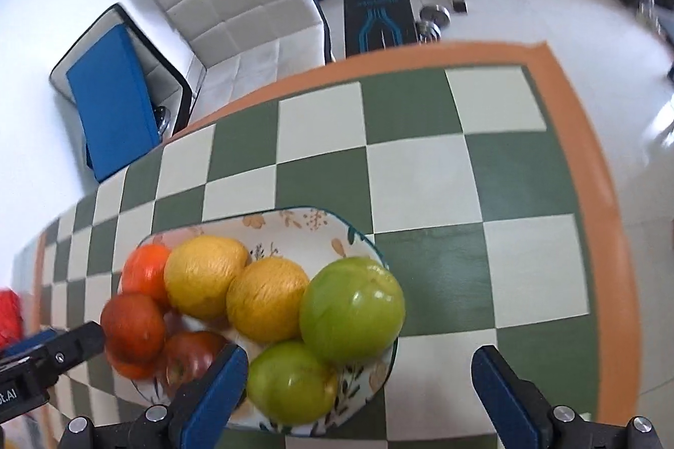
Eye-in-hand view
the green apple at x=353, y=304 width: 6.0 cm.
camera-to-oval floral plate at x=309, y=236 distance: 22.2 cm.
